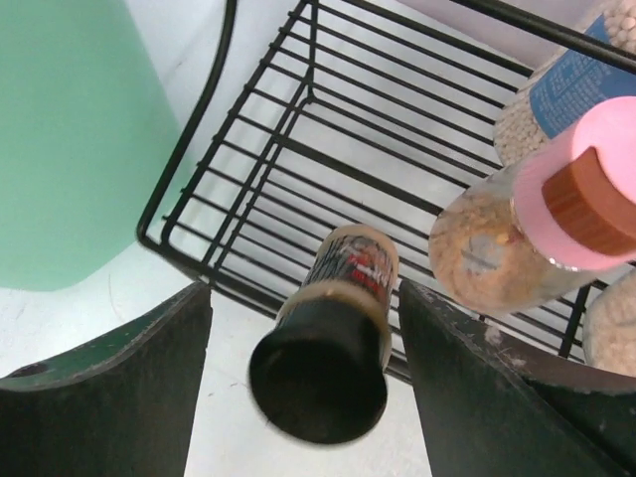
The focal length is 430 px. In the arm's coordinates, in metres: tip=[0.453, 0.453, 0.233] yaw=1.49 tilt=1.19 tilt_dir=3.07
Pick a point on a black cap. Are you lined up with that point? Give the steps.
Black cap: at (332, 339)
Spot straight below the gripper: (304, 289)
Offset right in the image ≈ 0.009 m
Offset up in the image ≈ -0.019 m
Image right, in the arm's axes = (cos(yaw), sin(yaw)) = (cos(1.49), sin(1.49)) = (0.081, 0.997)
Image up, in the arm's axes = (-sin(yaw), cos(yaw)) = (-0.997, 0.081)
Move = offset right * image right + offset up * image up = 0.009 * (0.081, 0.997) + (-0.019) * (-0.997, 0.081) = (0.020, 0.007) m
Target = tip + move = (0.453, 0.453) + (0.020, 0.007) = (0.473, 0.460) m
Length of the move = sqrt(0.020^2 + 0.007^2) = 0.021 m
Lined up (within 0.02 m)? 0.021 >= 0.02, so no
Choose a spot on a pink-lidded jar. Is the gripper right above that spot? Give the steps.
Pink-lidded jar: at (617, 179)
Spot straight below the gripper: (304, 289)
Offset right in the image ≈ 0.088 m
Offset up in the image ≈ 0.023 m
Image right, in the arm's axes = (cos(yaw), sin(yaw)) = (cos(1.49), sin(1.49)) = (0.081, 0.997)
Image up, in the arm's axes = (-sin(yaw), cos(yaw)) = (-0.997, 0.081)
Move = offset right * image right + offset up * image up = 0.088 * (0.081, 0.997) + 0.023 * (-0.997, 0.081) = (-0.016, 0.090) m
Target = tip + move = (0.453, 0.453) + (-0.016, 0.090) = (0.437, 0.543) m
Length of the move = sqrt((-0.016)^2 + 0.090^2) = 0.091 m
Lined up (within 0.02 m)? 0.091 >= 0.02, so no
